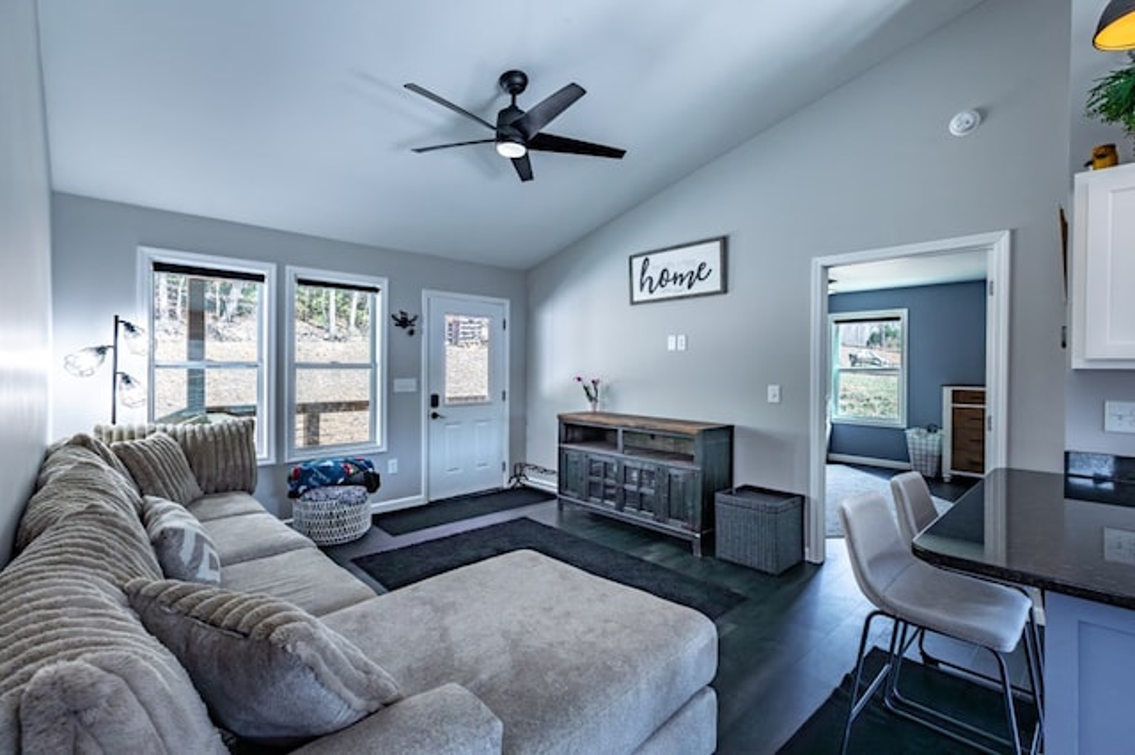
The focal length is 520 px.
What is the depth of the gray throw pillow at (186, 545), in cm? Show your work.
Opposite edges: (144, 496), (219, 582)
Physical span ≈ 37.0 cm
Span in the image = sqrt((219 - 144)^2 + (582 - 496)^2) = 114 px
Depth = focal length * physical span / span in the image = 520 * 37.0 / 114 = 168.8 cm
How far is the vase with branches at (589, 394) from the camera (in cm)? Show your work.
Opposite edges: (578, 375), (597, 411)
Physical span ≈ 38.7 cm
Span in the image = sqrt((597 - 578)^2 + (411 - 375)^2) = 41 px
Depth = focal length * physical span / span in the image = 520 * 38.7 / 41 = 490.8 cm
